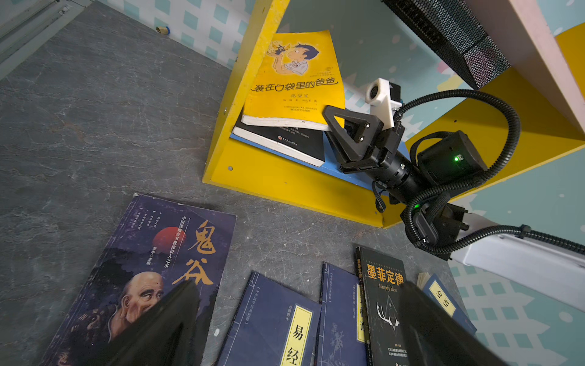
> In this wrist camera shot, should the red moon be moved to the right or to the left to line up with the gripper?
right
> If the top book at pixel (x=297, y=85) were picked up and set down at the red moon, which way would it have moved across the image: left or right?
left
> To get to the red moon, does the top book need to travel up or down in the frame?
down
